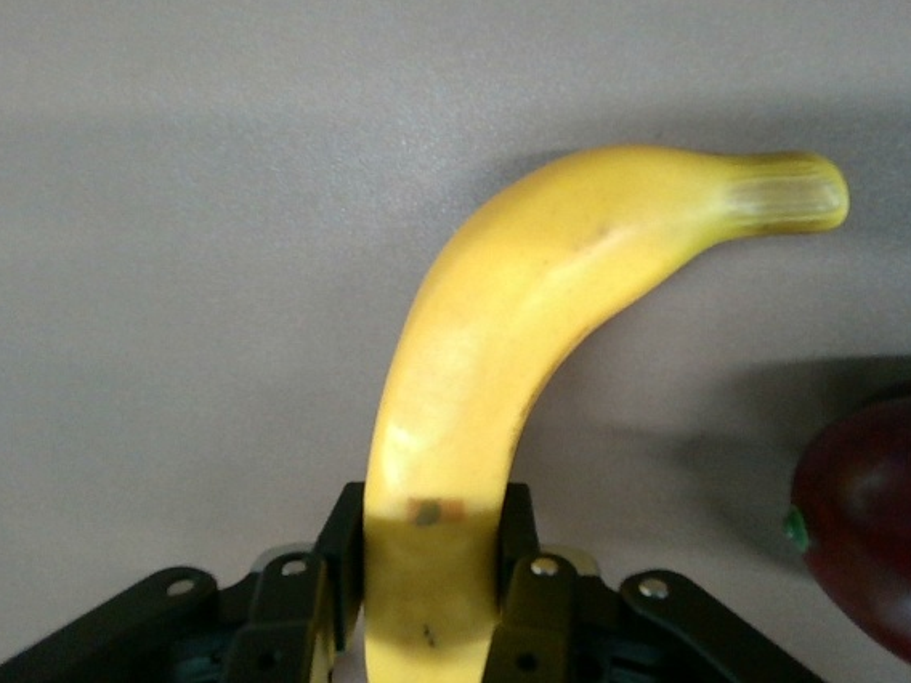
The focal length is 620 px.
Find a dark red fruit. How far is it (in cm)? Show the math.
Location: (894, 541)
Edges: (886, 401), (886, 648)
Apparent span = 648 - 401 = 247 px
True span: about 4.9 cm
Depth = focal length * true span / apparent span = 620 * 4.9 / 247 = 12.3 cm
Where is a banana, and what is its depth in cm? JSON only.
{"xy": [501, 315], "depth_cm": 12.6}
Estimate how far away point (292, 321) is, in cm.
18.9
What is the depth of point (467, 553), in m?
0.133
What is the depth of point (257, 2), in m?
0.171
